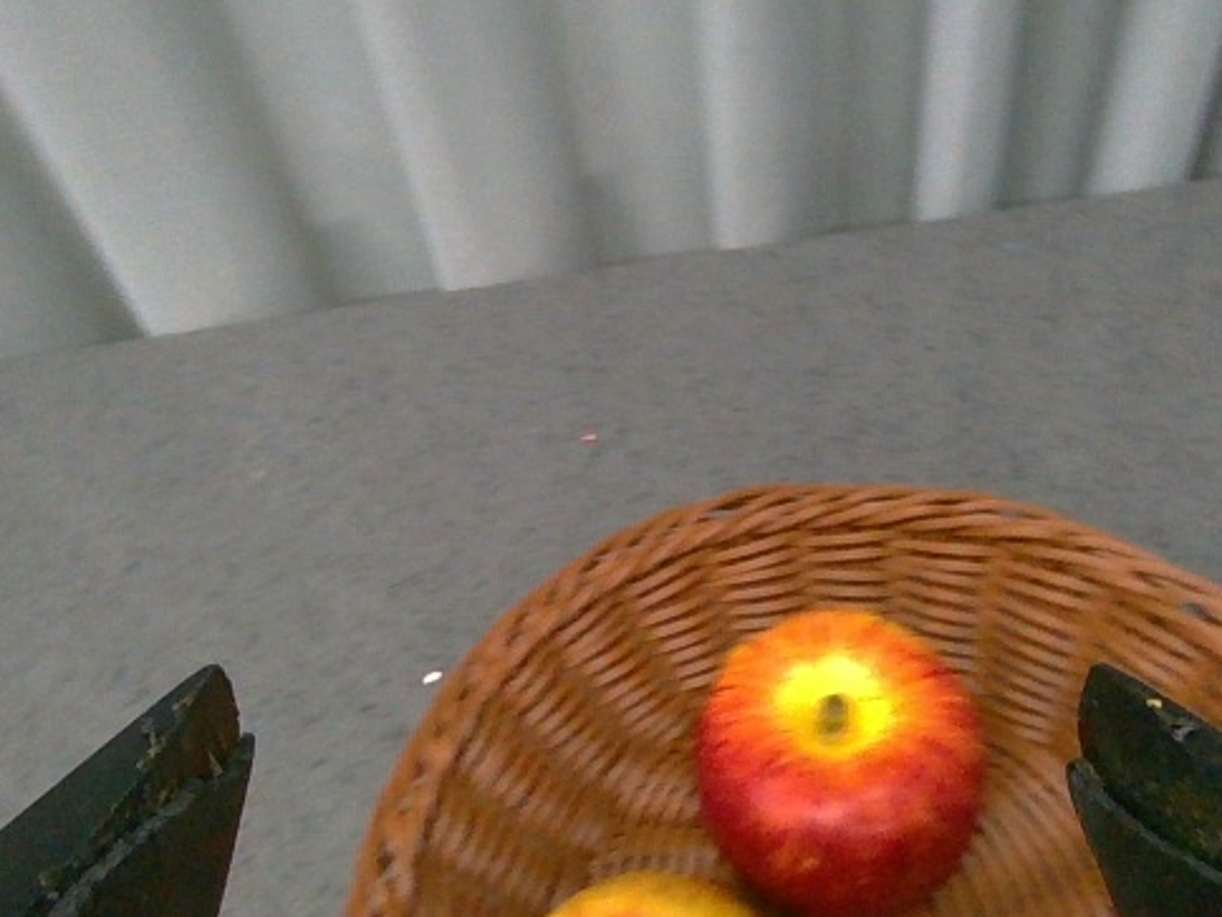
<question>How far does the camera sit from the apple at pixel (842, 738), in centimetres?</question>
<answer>Roughly 23 centimetres.</answer>
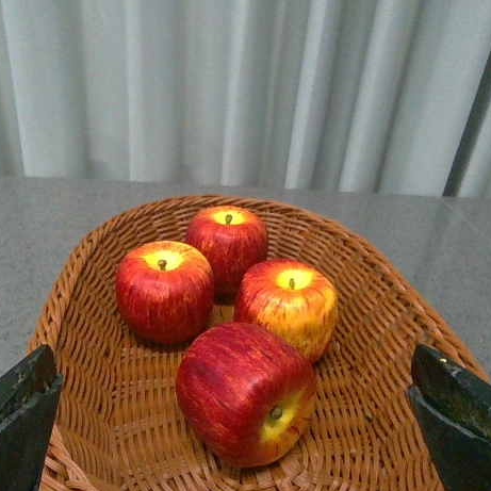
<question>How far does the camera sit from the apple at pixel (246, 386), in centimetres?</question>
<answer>Roughly 20 centimetres.</answer>
